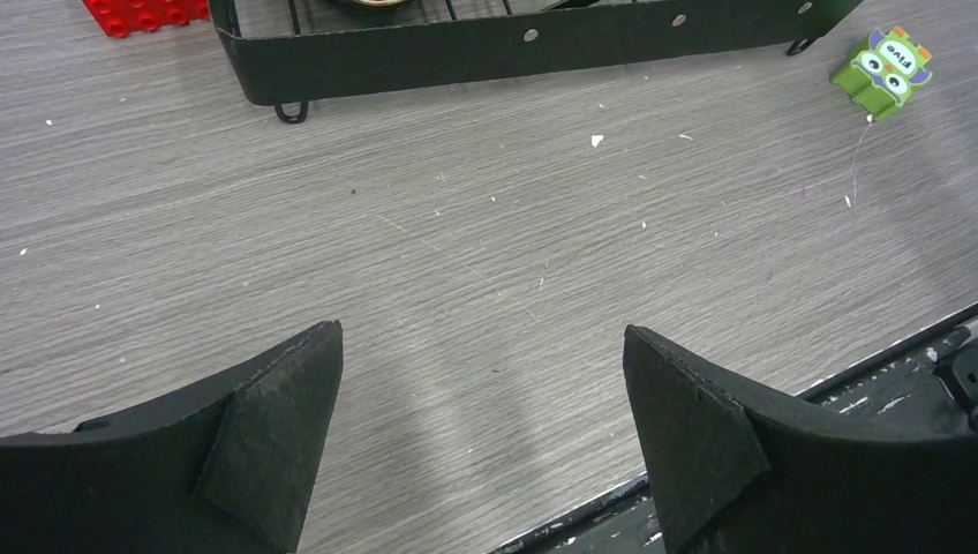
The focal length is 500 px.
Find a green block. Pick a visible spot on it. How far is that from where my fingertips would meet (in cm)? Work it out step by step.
Where the fingertips would meet: at (480, 340), depth ≈ 14.9 cm
Green block: at (886, 69), depth ≈ 36.1 cm
Forward = object depth - fingertip depth = 36.1 - 14.9 = 21.2 cm
Right of the fingertips ≈ 29.4 cm
Down from the fingertips ≈ -17.2 cm
Straight-line distance = sqrt(forward^2 + right^2 + down^2) = sqrt(21.2^2 + 29.4^2 + (-17.2)^2) = 40.1 cm
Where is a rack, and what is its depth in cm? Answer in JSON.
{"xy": [529, 47], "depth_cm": 27.6}
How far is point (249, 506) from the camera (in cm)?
9.3
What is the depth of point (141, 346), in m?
0.237
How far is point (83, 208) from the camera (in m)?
0.251
